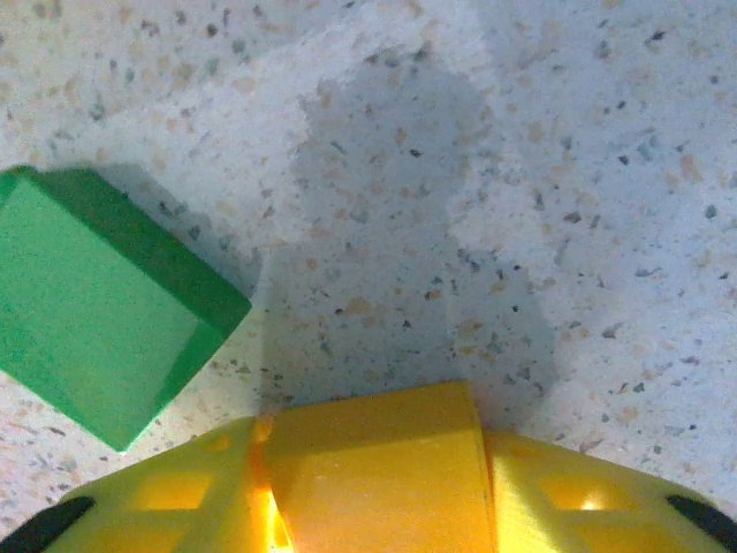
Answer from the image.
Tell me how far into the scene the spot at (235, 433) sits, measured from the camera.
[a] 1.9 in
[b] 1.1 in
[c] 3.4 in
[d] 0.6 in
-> c
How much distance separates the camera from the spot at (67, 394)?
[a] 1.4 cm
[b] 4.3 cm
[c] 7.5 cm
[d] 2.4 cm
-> c
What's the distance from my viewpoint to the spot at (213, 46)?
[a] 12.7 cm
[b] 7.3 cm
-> b
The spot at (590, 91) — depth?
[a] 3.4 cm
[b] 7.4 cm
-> b
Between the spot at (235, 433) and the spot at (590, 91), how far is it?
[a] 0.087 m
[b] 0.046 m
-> a
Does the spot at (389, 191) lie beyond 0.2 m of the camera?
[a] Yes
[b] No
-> b
